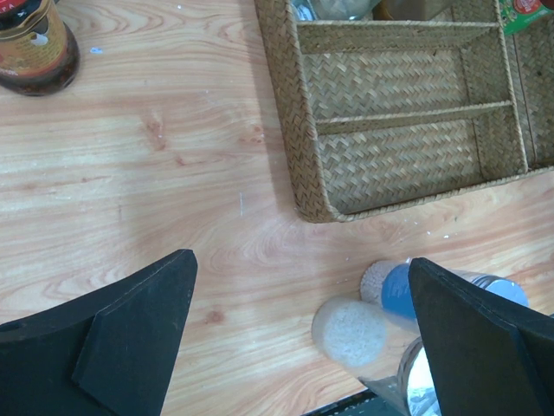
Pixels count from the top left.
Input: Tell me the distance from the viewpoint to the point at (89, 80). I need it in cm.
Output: 31.5 centimeters
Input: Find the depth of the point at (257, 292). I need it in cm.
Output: 35.1 centimeters
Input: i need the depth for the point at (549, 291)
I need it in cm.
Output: 47.6 centimeters
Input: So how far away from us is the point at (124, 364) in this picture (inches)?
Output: 3.7 inches
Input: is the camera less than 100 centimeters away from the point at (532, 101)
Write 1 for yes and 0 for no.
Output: 1
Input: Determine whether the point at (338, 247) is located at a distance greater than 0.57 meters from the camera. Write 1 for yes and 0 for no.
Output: 0
